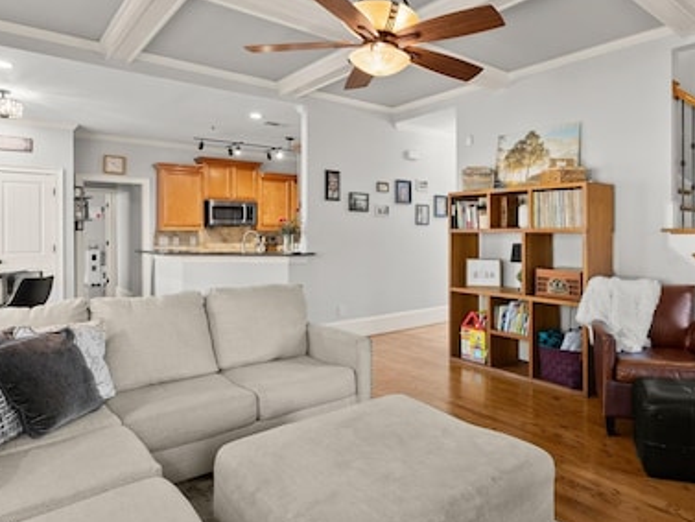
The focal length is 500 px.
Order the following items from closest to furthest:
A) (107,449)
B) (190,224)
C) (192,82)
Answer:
(107,449)
(192,82)
(190,224)

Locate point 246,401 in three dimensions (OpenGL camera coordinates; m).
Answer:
(-0.48, -0.69, -2.66)

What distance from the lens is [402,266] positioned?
20.5 ft

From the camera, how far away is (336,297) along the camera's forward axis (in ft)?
18.7

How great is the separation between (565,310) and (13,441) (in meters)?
3.75

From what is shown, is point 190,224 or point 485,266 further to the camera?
point 190,224

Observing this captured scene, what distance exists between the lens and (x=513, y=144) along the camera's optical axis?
14.7ft

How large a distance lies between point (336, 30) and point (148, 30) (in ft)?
4.04

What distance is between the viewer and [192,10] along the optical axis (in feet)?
11.2

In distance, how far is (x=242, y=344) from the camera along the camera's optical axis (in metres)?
3.13

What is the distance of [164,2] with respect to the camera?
3.09 meters

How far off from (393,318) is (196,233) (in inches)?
150

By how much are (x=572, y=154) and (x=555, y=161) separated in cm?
16

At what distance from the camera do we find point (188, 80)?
181 inches

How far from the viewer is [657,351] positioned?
3031 millimetres

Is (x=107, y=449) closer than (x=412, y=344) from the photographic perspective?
Yes

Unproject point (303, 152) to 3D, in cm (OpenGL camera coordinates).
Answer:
(-43, 117, -544)

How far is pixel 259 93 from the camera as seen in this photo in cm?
495

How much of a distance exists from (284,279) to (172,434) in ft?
9.41

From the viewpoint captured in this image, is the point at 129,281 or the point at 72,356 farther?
the point at 129,281

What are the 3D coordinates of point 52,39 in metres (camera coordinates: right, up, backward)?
(-2.09, 1.62, -3.95)

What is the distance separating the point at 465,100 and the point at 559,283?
7.18 feet

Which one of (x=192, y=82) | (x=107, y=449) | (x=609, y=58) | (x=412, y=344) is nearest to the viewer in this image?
(x=107, y=449)
